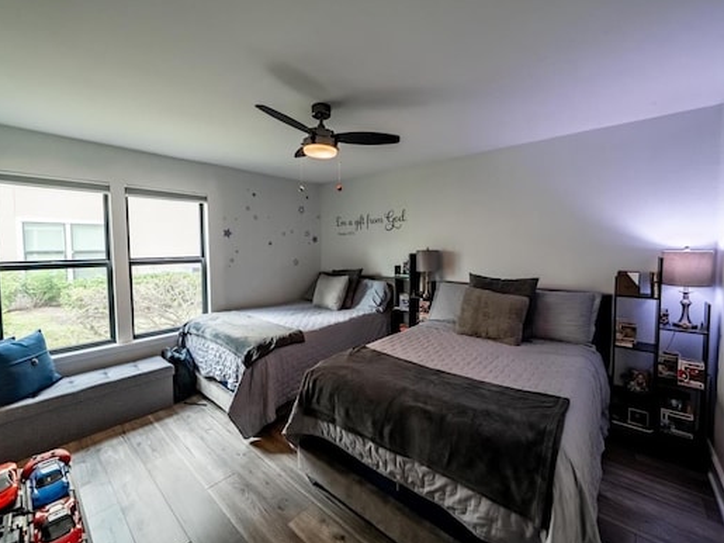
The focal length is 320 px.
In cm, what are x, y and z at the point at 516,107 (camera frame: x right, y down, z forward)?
(105, -113, 223)

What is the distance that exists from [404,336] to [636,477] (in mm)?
1622

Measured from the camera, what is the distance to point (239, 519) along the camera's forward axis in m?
1.72

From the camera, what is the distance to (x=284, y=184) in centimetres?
434

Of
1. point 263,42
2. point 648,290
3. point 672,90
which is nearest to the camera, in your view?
point 263,42

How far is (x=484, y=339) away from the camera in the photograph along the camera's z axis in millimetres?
2573

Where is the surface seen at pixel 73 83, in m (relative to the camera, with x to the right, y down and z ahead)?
(-1.67, -1.09, 1.80)

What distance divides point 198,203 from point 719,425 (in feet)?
15.1

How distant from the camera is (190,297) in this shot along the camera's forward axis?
3612mm

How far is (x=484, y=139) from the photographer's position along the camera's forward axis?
2903 millimetres

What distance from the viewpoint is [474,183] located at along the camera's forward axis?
3.38 metres

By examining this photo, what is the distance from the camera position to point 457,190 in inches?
138

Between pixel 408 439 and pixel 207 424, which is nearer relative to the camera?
pixel 408 439

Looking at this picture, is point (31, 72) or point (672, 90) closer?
point (31, 72)

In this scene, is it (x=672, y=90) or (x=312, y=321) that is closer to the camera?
(x=672, y=90)

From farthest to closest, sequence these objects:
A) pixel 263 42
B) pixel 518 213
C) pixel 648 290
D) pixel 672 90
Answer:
pixel 518 213 → pixel 648 290 → pixel 672 90 → pixel 263 42

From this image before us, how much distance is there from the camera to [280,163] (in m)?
3.58

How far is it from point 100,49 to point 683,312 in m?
3.86

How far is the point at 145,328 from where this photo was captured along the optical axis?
3.26 meters

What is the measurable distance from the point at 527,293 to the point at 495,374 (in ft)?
3.45

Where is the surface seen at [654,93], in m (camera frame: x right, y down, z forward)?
(1.83, -1.12, 2.06)

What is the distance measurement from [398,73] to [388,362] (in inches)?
66.1

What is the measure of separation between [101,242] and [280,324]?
183cm
